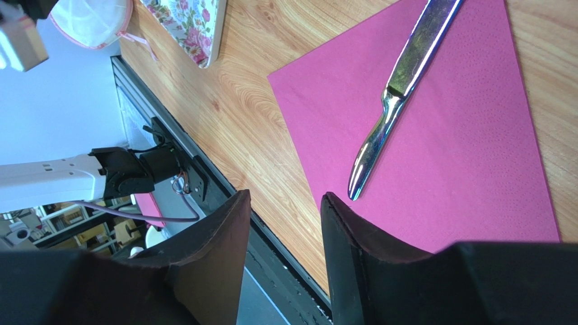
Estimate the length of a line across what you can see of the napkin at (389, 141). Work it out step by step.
True span ≈ 19.6 cm
Opposite edges: (301, 162), (529, 109)
Span in pixels = √((529 - 301)² + (162 - 109)²) = 234 px
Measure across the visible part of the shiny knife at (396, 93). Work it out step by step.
True span ≈ 1.8 cm
Opposite edges: (384, 87), (407, 99)
Span in pixels = √((407 - 384)² + (99 - 87)²) = 26 px
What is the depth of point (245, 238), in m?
0.122
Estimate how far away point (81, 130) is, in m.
0.745
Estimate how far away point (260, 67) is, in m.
0.309
